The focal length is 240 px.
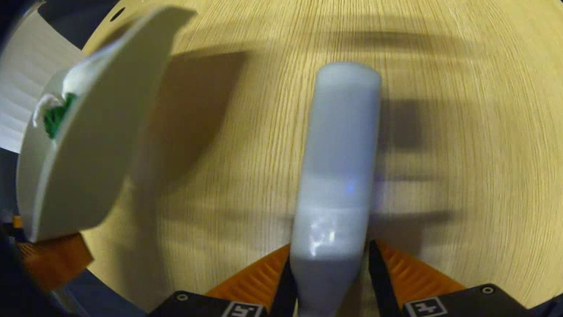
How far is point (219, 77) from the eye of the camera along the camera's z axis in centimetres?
20.7

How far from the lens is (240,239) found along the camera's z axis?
6.95 inches

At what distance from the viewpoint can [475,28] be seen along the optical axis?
13.5cm

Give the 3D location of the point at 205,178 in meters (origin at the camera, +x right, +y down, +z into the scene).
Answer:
(-0.066, 0.020, 0.193)

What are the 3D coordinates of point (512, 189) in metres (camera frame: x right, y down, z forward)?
(0.177, 0.034, 0.115)

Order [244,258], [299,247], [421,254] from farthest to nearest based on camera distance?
[244,258], [421,254], [299,247]

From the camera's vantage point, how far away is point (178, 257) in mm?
194

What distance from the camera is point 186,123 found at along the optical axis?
0.686ft

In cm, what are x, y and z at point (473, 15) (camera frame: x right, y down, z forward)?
(19.1, -17.0, 13.6)

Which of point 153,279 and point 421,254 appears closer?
point 421,254

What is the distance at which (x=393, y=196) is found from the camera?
0.484 ft

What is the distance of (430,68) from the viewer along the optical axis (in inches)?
5.87

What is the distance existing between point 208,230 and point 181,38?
0.250 metres

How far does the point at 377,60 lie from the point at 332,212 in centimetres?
14.6

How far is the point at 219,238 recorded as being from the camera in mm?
183

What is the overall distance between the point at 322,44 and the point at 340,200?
0.517 ft

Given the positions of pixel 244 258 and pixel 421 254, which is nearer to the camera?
pixel 421 254

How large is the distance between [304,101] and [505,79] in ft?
0.612

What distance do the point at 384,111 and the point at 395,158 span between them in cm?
4.1

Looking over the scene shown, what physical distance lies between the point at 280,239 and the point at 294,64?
16.1cm

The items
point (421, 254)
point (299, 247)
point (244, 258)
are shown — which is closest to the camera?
point (299, 247)

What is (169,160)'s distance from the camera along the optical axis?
0.687 feet

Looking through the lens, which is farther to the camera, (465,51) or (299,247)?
(465,51)
